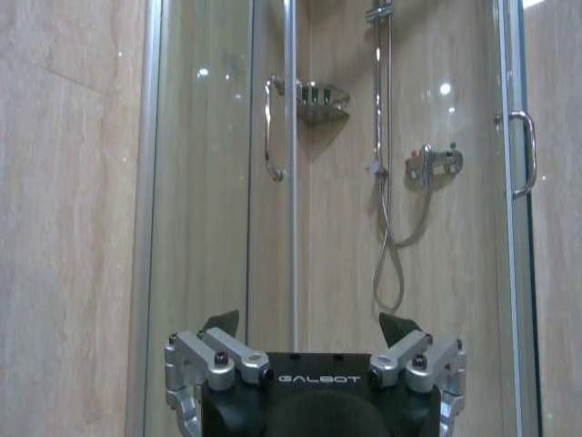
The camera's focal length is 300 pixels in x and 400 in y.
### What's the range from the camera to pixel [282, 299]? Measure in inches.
About 22.2in.

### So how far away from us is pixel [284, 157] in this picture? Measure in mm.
Somewhere near 591mm.

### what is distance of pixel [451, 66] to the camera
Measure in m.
Its depth is about 1.185m.

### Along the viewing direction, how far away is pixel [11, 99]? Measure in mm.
603mm.

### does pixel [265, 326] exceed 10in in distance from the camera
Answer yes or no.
yes

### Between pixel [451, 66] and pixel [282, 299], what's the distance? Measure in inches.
I get 42.0in.

